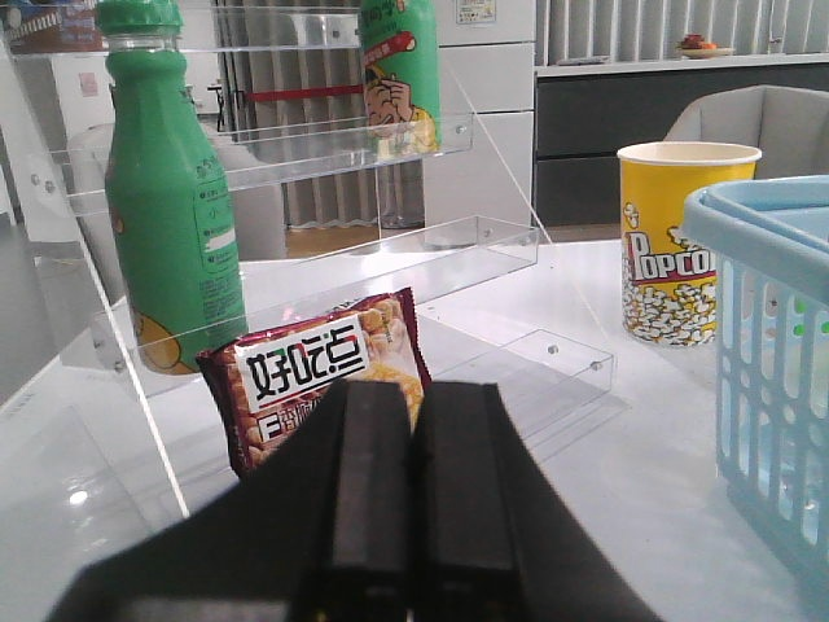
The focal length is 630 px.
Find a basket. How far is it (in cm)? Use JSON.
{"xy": [764, 227], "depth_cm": 30.4}
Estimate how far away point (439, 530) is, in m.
0.07
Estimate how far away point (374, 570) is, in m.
0.07
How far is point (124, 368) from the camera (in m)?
0.34
